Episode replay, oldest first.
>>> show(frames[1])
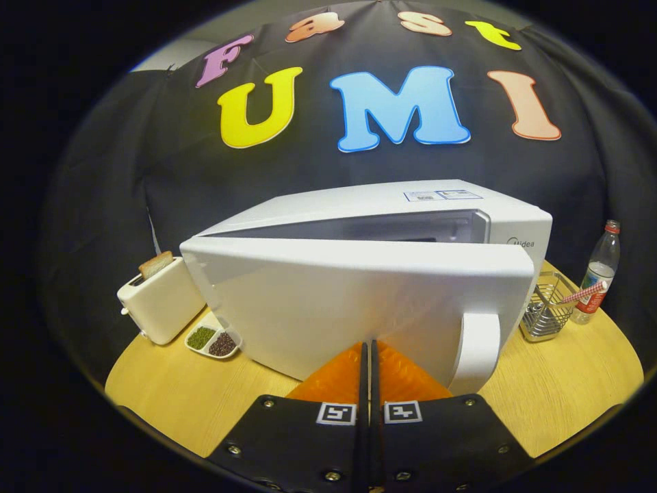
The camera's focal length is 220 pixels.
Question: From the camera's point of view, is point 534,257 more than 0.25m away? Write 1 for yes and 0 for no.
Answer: 0

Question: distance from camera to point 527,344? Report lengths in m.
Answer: 0.204m

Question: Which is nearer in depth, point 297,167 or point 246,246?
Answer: point 246,246

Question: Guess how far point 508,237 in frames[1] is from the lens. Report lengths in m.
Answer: 0.131m

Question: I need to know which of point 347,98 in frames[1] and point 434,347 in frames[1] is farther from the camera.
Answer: point 347,98 in frames[1]

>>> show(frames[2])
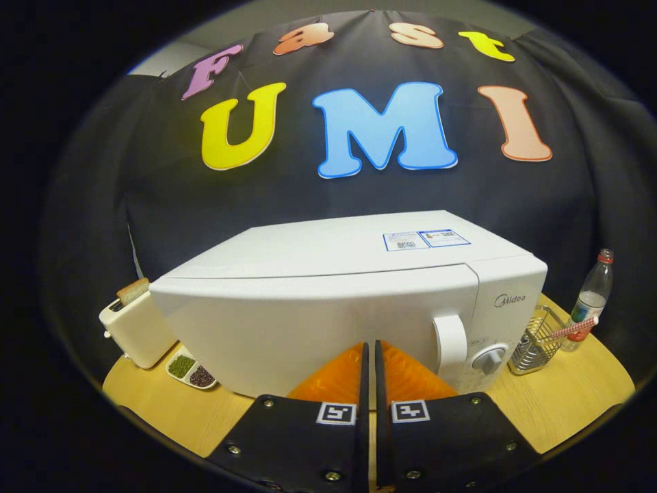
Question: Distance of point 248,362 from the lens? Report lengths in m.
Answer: 0.191m

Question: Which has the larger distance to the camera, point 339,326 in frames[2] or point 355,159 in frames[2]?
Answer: point 355,159 in frames[2]

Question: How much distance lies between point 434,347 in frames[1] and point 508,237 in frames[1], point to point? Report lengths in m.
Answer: 0.112m

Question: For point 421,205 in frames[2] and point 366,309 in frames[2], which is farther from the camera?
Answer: point 421,205 in frames[2]

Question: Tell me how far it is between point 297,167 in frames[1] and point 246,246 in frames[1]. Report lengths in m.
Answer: 0.481m

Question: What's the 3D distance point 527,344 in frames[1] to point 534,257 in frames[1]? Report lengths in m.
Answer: 0.212m

